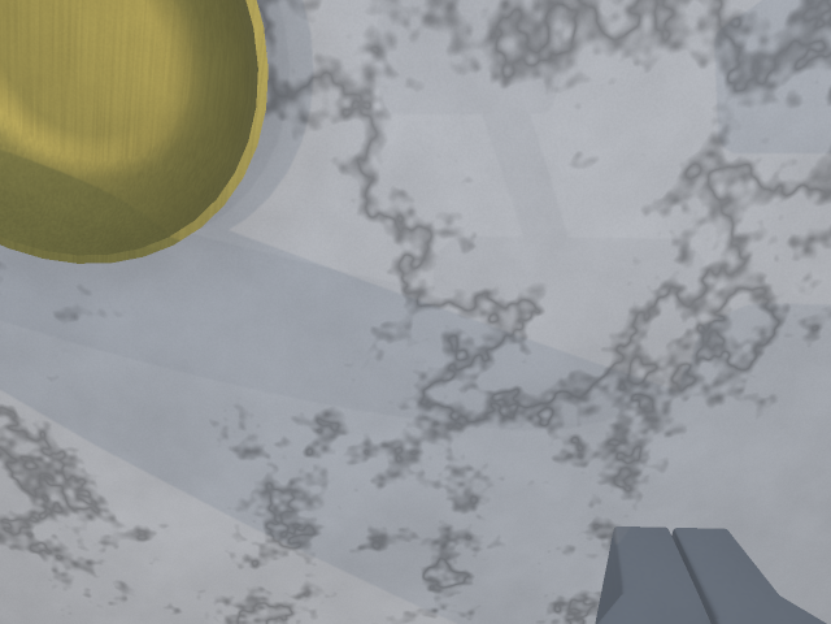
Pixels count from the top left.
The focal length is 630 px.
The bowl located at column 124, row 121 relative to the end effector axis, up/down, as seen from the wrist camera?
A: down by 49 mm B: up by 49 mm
B

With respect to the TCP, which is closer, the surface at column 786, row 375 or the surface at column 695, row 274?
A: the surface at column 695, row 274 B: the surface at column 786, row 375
A

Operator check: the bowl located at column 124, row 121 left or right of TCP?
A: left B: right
A

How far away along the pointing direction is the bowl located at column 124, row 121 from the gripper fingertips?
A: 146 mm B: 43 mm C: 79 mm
A

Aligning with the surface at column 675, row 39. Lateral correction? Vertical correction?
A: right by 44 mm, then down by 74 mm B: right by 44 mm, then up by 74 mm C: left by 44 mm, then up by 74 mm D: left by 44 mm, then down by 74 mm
B

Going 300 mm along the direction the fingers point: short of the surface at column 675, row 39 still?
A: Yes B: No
B

